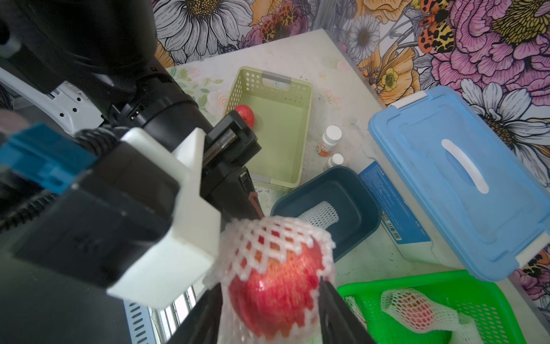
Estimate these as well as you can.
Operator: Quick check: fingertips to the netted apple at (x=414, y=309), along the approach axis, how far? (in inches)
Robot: 7 inches.
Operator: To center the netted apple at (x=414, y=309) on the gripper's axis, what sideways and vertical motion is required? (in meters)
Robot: Right 0.29 meters and down 0.30 meters.
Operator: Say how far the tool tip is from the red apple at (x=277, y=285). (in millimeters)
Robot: 3 millimeters.
